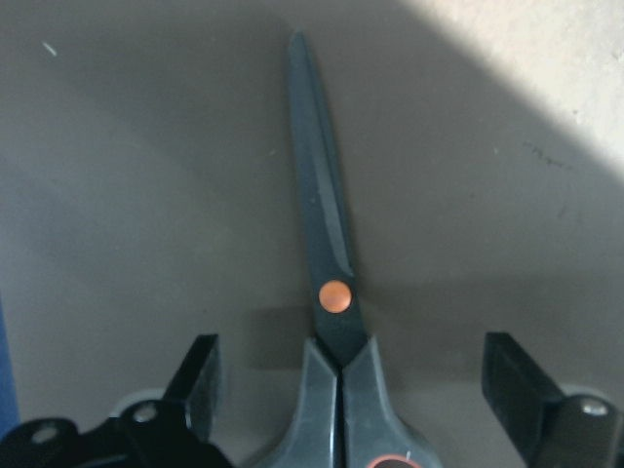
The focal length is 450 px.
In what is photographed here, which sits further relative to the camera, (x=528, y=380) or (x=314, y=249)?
(x=314, y=249)

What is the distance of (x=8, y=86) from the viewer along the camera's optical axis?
0.138 metres

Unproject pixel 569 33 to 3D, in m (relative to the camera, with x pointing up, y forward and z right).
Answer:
(0.054, 0.122, 0.069)

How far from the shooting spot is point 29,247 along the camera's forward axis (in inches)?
5.65

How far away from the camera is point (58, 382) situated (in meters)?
0.147

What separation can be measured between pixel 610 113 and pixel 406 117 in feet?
0.183

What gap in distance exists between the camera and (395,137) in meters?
0.129

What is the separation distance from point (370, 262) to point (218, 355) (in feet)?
0.168

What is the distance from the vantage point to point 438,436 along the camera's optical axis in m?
0.138

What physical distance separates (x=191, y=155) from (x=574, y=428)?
118 millimetres

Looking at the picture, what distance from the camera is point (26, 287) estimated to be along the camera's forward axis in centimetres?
14.5

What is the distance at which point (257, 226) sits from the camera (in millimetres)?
135

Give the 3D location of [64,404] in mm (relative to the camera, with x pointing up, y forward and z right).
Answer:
(-56, 148, -83)

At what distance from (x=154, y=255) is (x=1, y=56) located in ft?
0.253

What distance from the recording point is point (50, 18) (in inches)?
5.30

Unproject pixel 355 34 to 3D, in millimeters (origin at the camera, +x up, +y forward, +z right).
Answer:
(56, 127, 11)

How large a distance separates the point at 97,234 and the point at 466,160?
0.114m

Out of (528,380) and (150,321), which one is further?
(150,321)

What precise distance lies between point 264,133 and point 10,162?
0.082 m

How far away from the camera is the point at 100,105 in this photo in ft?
0.447
